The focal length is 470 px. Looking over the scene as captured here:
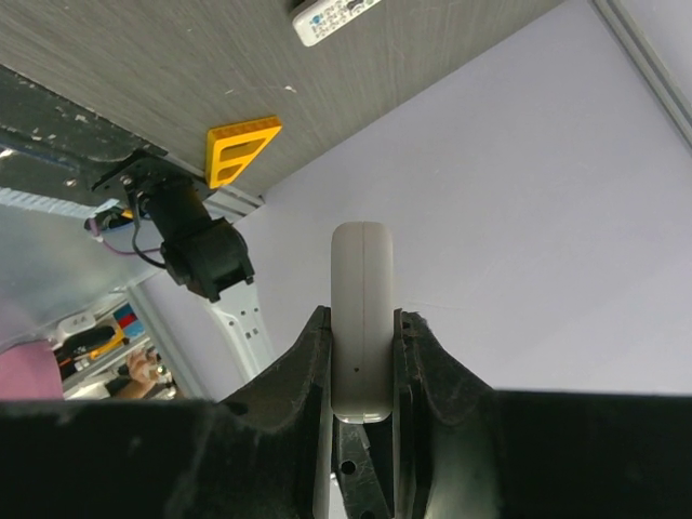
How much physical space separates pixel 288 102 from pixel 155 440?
1.922 ft

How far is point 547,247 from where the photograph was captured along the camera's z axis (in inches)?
32.60

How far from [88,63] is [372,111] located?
49.1cm

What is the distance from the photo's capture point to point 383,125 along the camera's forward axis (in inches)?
33.59

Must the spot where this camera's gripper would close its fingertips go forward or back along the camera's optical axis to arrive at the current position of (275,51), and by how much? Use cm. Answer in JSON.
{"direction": "forward", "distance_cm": 31.6}

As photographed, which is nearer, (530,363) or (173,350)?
(530,363)

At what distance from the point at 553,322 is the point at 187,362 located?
0.690 m

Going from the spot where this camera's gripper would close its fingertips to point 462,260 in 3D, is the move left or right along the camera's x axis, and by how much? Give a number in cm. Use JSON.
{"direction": "right", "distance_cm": 20.7}

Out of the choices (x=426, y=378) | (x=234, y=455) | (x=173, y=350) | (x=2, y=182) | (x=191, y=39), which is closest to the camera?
(x=234, y=455)

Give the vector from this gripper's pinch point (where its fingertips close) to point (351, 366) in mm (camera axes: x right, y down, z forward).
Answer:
(-6, 8, -30)

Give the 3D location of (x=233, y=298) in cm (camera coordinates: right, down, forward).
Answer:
(-13.1, 4.6, 55.9)

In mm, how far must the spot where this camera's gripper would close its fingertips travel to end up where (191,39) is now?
338

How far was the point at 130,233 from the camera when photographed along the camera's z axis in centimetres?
66.4

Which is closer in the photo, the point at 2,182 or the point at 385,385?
the point at 385,385

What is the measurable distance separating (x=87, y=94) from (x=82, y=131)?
5.0 cm

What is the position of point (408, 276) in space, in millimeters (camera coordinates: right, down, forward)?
(116, 31, 855)

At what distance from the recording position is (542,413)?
3.2cm

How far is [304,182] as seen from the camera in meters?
0.878

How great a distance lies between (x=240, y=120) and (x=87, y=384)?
112.3 centimetres

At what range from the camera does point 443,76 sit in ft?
2.655

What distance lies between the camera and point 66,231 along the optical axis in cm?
57.1

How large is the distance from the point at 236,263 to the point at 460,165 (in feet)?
1.571

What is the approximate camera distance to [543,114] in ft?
2.728

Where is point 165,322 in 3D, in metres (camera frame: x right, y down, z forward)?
(-0.345, 0.122, 0.925)

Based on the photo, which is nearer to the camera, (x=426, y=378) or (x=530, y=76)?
(x=426, y=378)

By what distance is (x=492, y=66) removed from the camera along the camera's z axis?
0.843 m

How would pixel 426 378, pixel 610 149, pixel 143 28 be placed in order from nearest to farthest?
pixel 426 378
pixel 143 28
pixel 610 149
